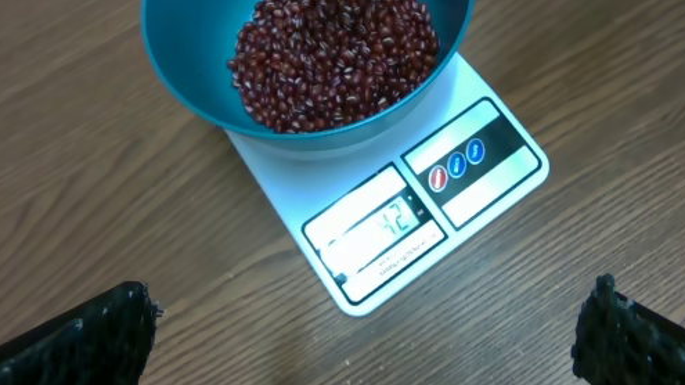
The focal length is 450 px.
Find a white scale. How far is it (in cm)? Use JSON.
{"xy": [381, 202], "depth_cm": 26.7}
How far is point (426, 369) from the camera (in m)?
0.25
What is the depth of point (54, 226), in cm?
29.9
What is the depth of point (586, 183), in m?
0.28
